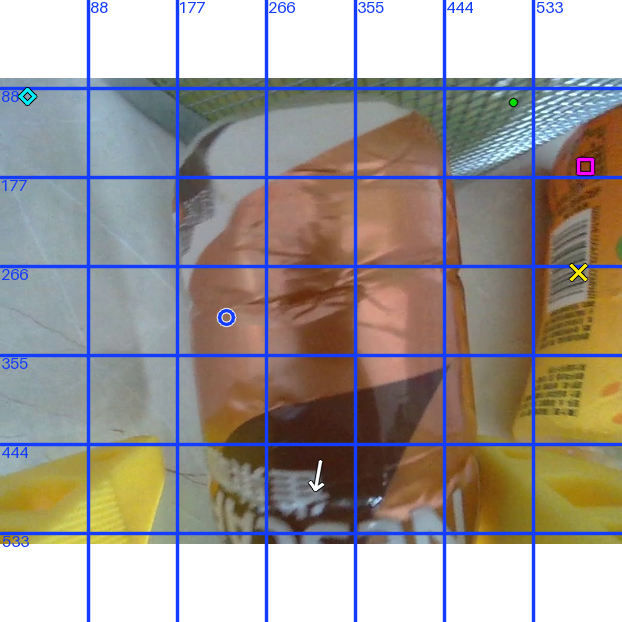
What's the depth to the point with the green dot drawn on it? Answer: 84 mm.
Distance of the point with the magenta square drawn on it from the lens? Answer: 132 mm.
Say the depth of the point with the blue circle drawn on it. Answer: 66 mm.
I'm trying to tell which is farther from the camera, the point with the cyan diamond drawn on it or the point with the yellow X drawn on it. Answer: The point with the yellow X drawn on it.
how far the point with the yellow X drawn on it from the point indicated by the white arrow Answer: 114 mm.
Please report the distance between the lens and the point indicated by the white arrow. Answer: 61 mm.
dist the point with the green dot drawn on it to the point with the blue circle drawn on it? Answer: 78 mm.
